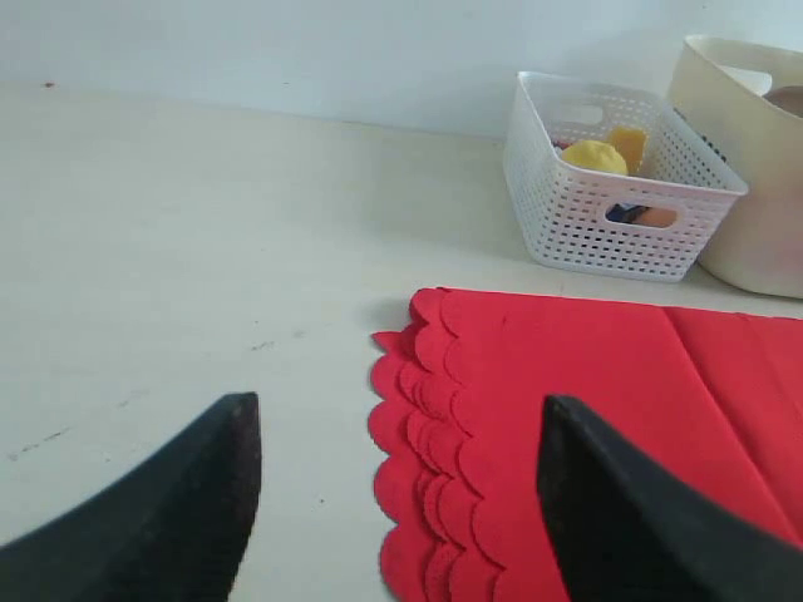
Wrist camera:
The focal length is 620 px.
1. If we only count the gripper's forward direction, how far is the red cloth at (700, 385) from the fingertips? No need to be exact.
10 inches
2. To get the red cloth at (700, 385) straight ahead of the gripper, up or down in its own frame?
Down
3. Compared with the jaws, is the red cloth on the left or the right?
Right
